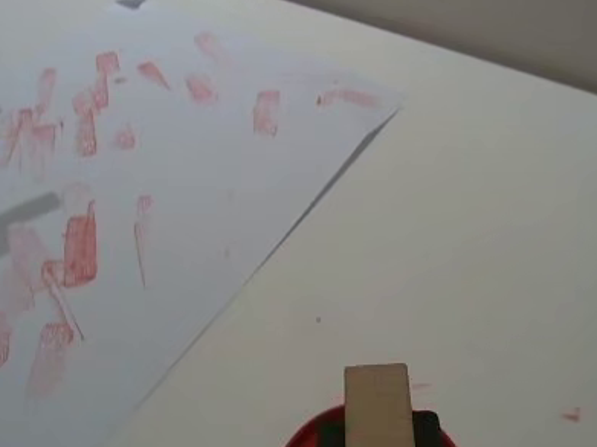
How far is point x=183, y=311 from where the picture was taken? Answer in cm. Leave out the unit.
25.3
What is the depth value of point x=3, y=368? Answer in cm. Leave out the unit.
23.8
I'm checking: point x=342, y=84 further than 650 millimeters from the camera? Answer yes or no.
no
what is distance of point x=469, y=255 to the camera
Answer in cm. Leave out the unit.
26.9
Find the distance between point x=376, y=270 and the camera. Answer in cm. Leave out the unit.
26.6
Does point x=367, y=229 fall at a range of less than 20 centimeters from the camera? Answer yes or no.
no
